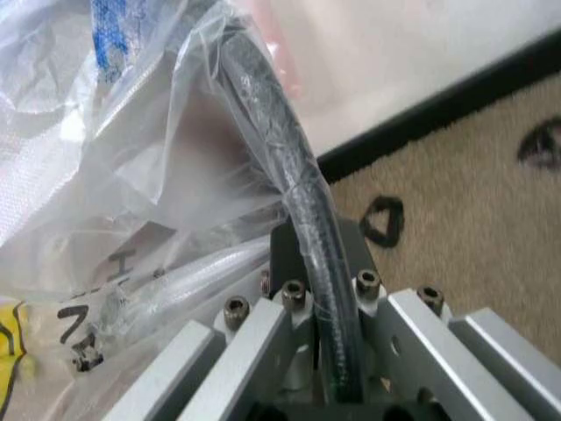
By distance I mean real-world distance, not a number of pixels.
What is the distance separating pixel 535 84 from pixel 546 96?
0.80 inches

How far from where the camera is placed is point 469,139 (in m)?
0.396

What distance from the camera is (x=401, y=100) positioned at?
15.75 inches

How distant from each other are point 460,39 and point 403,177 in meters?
0.147

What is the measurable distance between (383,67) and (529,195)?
20.7cm

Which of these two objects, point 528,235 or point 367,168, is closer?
point 528,235

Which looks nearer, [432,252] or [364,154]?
[432,252]

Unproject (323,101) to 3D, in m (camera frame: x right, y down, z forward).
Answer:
(0.065, -0.115, 0.400)

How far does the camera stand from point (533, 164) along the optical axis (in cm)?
34.3

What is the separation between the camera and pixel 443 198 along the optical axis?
38.0 centimetres

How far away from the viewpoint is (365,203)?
434mm

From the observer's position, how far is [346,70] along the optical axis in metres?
0.373

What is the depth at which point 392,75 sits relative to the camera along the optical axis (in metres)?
0.379

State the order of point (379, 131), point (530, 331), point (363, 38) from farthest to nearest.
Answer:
point (379, 131) > point (363, 38) > point (530, 331)

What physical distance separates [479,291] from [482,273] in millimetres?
18

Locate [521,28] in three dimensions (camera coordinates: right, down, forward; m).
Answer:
(0.301, -0.168, 0.348)

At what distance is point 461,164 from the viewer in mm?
387

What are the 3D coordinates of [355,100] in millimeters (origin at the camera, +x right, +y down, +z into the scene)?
(109, -116, 399)

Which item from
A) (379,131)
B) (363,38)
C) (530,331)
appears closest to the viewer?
(530,331)

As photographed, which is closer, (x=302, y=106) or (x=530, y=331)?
(x=530, y=331)

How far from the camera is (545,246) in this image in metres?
0.303

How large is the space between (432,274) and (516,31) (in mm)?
248

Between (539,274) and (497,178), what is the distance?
101 mm
